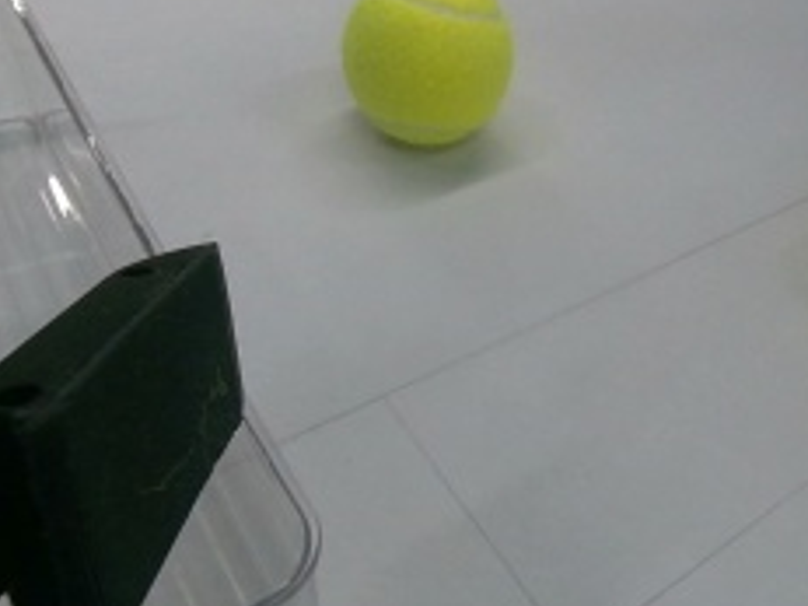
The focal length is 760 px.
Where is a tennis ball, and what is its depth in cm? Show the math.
Location: (424, 43)
Endpoints: (352, 90), (502, 15)
Size in pixels = sqrt((502 - 352)^2 + (90 - 15)^2) = 168 px
Real size: about 6.2 cm
Depth = focal length * real size / size in pixels = 760 * 6.2 / 168 = 28.0 cm
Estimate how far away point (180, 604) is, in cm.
17.9
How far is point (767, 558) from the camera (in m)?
0.209
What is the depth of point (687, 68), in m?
0.384
